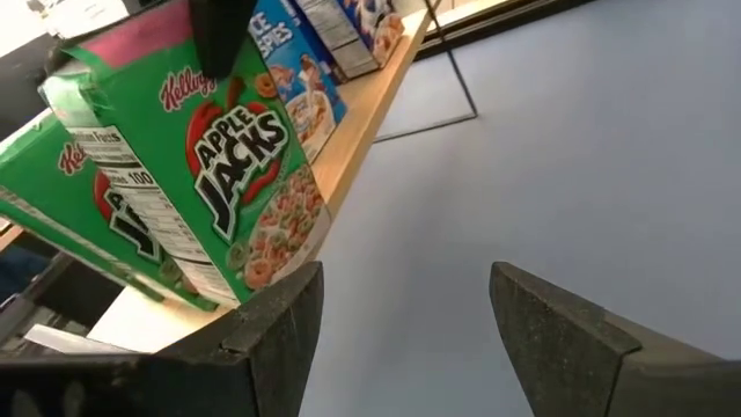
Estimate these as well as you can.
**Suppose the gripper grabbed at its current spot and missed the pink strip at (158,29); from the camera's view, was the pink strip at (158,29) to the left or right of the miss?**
Left.

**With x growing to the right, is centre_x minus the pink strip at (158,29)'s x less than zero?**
No.

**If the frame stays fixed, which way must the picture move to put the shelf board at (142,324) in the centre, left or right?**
Right.

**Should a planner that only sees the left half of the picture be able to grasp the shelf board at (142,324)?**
Yes.

